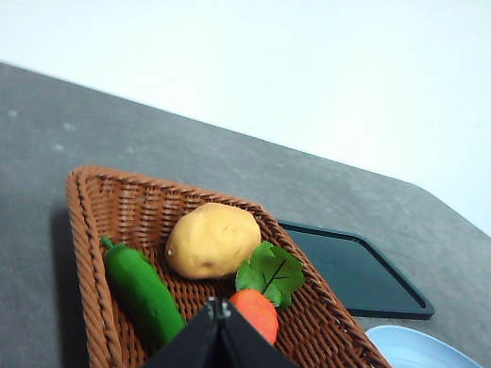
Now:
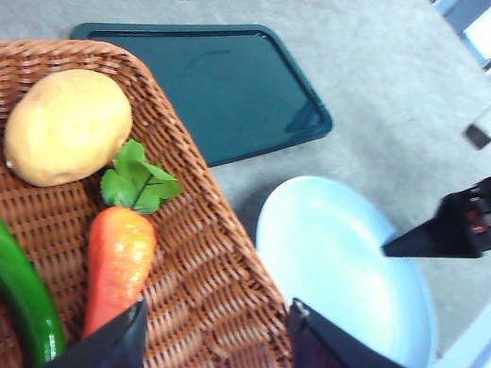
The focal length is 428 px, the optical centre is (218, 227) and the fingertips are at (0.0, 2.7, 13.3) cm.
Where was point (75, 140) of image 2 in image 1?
[223, 235]
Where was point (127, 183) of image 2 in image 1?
[258, 276]
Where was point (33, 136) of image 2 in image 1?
[195, 228]
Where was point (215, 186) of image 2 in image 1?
[332, 294]
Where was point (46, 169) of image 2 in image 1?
[198, 255]
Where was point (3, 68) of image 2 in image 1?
[175, 199]
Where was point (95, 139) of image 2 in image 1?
[236, 240]
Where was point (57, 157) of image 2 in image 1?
[207, 246]
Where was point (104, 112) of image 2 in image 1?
[244, 224]
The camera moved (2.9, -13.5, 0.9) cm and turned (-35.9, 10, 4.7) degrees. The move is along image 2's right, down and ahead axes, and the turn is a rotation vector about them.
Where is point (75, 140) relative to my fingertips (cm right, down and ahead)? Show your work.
Same point in image 1: (223, 235)
Lens distortion: small
Corrected for the turn = (223, 235) rotated by (35.9, -10, -4.7) degrees = (125, -71)
Parallax in y = -71 - 140 = -211 px
Pixels from centre = -71 - 227 = -298 px
Depth = (focal length * move down - pixels from centre * move ahead) / parallax = (428 * (-13.5) - (-298) * 0.9) / (-211) = (-5778 - (-268.2)) / (-211) = -5509.8 / (-211) = 26.1 cm
Right of the camera = (x - centre x) * depth / focal length = (75 - 218) * 26.1 / 428 = -8.7 cm
Down from the camera = (y - centre y) * depth / focal length = (140 - 227) * 26.1 / 428 = -5.3 cm
Offset = (right, down, depth) - fingertips = (-8.7, -5.3, 26.1) - (0.0, 2.7, 13.3) = (-8.7, -8.0, 12.8) cm
Between the fingers? no
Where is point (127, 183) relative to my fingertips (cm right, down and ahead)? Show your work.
Same point in image 1: (258, 276)
Lens distortion: small
Corrected for the turn = (258, 276) rotated by (35.9, -10, -4.7) degrees = (173, -15)
Parallax in y = -15 - 183 = -198 px
Pixels from centre = -15 - 227 = -242 px
Depth = (focal length * move down - pixels from centre * move ahead) / parallax = (428 * (-13.5) - (-242) * 0.9) / (-198) = (-5778 - (-217.8)) / (-198) = -5560.2 / (-198) = 28.1 cm
Right of the camera = (x - centre x) * depth / focal length = (127 - 218) * 28.1 / 428 = -6.0 cm
Down from the camera = (y - centre y) * depth / focal length = (183 - 227) * 28.1 / 428 = -2.9 cm
Offset = (right, down, depth) - fingertips = (-6.0, -2.9, 28.1) - (0.0, 2.7, 13.3) = (-6.0, -5.6, 14.8) cm
Between the fingers? no
